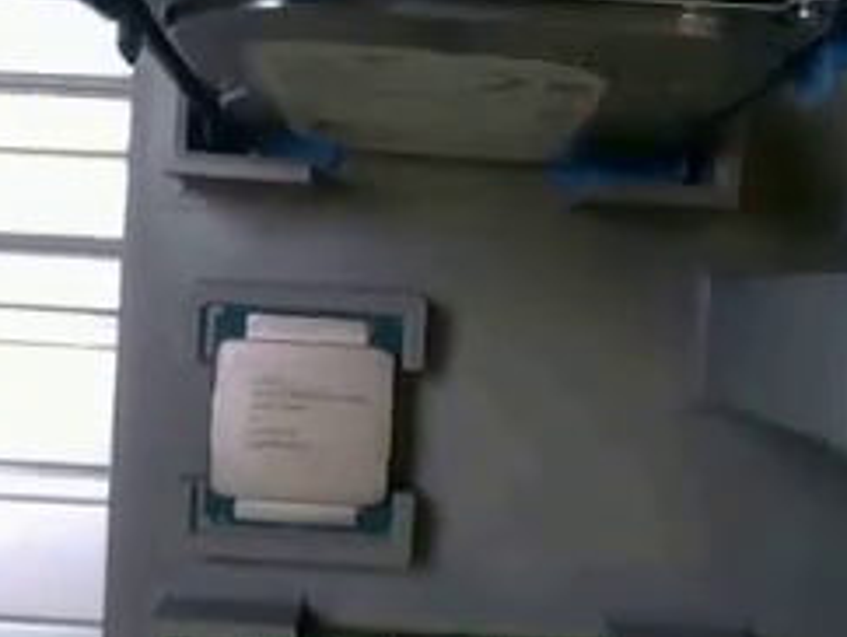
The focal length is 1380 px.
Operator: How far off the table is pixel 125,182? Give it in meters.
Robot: 0.000
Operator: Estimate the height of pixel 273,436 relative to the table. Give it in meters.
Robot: 0.017
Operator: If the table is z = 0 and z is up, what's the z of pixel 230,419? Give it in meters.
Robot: 0.017
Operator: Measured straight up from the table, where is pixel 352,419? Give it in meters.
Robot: 0.016
